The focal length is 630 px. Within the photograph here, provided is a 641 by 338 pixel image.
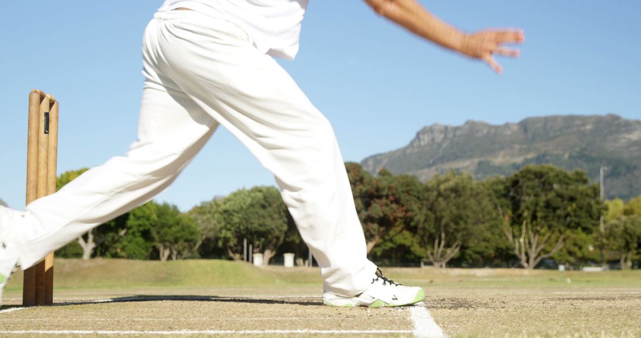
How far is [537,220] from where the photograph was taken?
68.0 m

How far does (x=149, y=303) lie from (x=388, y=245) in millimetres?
74508

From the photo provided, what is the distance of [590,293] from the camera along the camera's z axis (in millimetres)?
7629

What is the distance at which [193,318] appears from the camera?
384 centimetres

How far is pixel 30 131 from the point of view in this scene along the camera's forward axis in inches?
217

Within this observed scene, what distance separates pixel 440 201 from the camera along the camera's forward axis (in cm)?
6209

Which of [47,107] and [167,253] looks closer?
[47,107]

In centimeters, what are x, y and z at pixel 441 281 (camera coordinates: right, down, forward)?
(487, 456, 2558)

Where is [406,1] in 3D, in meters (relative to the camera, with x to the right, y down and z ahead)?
(0.52, -1.02, 3.88)

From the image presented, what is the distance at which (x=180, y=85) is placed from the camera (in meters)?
4.23

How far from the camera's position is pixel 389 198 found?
214ft

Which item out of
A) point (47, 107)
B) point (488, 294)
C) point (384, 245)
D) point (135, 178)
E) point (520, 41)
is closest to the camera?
point (520, 41)

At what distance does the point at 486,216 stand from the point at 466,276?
56.5 ft

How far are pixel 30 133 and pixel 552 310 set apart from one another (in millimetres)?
4446

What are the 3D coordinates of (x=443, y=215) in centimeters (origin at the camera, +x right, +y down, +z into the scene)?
(1191, 453, 6166)

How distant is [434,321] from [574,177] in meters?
67.3

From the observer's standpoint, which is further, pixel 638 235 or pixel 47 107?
pixel 638 235

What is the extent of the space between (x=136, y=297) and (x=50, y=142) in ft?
6.22

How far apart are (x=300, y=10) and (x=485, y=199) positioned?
197 ft

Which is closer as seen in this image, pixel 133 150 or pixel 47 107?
pixel 133 150

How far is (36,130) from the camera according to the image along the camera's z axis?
5.50 meters

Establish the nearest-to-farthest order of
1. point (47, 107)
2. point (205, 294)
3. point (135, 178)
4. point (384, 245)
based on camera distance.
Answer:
point (135, 178) → point (47, 107) → point (205, 294) → point (384, 245)

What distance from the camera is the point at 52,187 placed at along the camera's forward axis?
18.1ft
